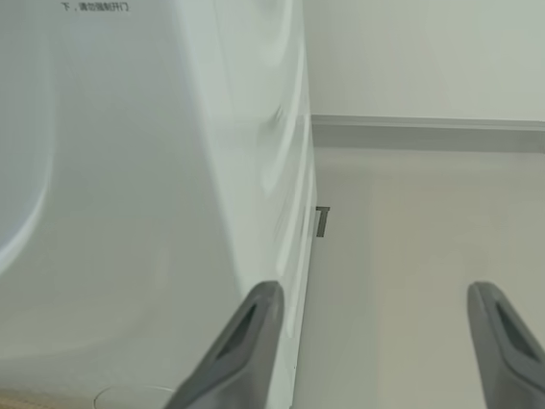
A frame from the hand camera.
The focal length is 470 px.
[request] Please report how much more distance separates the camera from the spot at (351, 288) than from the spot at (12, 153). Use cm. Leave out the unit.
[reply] 36.0
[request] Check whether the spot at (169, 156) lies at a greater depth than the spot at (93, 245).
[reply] No
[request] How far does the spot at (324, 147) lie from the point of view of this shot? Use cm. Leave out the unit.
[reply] 102.8
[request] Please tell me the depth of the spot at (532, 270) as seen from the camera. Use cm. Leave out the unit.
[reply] 63.9
